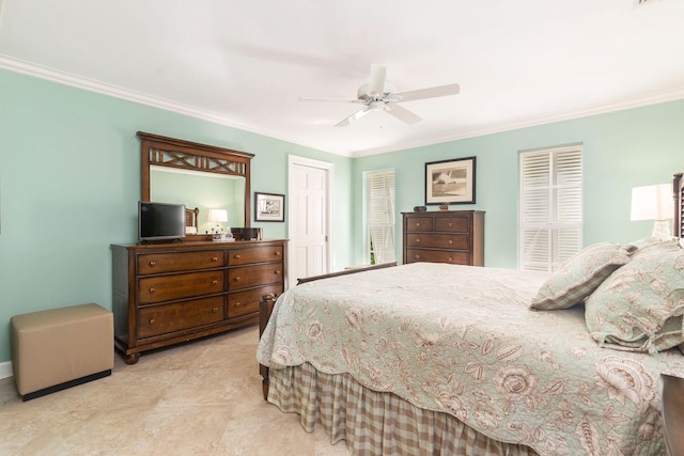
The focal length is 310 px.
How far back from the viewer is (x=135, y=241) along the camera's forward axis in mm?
3195

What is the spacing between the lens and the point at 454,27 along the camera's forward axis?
207 cm

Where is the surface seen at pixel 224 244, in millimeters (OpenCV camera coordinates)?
(-1251, 171, 3316)

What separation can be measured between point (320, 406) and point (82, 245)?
2650 millimetres

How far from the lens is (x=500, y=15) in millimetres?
1959

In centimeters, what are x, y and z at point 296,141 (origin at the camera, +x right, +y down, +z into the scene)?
(-71, -135, 484)

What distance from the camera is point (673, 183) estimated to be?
2.71 metres

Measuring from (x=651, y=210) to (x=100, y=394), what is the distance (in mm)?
4734

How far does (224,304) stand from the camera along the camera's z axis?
332cm

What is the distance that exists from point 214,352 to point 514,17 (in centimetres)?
358

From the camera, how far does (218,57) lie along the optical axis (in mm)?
2471

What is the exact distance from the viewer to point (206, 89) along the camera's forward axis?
10.1ft

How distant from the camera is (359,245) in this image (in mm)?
5809

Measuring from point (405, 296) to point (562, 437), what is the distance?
0.90 metres

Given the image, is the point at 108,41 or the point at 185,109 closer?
the point at 108,41

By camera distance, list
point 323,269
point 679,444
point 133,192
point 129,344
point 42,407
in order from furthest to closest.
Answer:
point 323,269 → point 133,192 → point 129,344 → point 42,407 → point 679,444

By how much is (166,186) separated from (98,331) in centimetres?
158

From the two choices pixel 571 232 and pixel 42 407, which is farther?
pixel 571 232

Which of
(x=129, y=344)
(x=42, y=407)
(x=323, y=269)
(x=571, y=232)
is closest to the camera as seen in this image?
(x=42, y=407)

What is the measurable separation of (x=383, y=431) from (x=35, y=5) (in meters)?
3.18

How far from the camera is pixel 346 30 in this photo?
2.11m

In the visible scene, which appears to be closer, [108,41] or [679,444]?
[679,444]

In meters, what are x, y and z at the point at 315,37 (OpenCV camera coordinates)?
(-0.19, -1.35, 2.20)
